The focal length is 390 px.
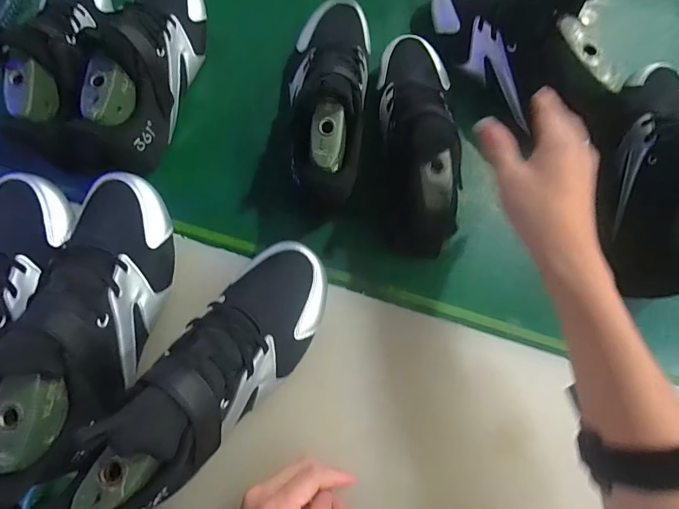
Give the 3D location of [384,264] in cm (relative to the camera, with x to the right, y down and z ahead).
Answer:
(5.0, 1.1, 44.1)

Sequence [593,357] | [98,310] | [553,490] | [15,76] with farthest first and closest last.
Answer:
[15,76], [553,490], [98,310], [593,357]

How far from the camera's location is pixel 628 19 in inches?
20.89

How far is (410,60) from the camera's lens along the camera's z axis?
457mm

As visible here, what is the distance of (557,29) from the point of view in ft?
1.29

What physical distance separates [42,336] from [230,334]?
131 millimetres

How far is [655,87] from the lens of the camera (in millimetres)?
447

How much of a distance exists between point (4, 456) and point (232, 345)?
0.541ft

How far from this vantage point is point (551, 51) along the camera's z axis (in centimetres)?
40.2

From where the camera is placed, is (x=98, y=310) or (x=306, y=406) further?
(x=306, y=406)

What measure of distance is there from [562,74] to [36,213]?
1.723 feet

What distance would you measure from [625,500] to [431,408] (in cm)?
17.7

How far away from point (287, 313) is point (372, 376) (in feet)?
0.41

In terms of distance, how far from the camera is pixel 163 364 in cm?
28.8

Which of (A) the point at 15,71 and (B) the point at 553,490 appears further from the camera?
(A) the point at 15,71

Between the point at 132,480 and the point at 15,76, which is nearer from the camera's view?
the point at 132,480

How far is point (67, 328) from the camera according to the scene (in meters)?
0.28

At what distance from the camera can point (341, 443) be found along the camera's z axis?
38.5 centimetres

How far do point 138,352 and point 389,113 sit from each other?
0.34m

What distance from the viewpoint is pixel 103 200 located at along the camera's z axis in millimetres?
352

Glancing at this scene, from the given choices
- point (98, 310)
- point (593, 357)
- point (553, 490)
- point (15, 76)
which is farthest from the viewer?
point (15, 76)

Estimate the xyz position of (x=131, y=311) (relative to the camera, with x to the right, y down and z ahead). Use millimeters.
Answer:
(-182, 50, 335)

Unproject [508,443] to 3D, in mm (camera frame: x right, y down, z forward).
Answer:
(156, 176, 366)
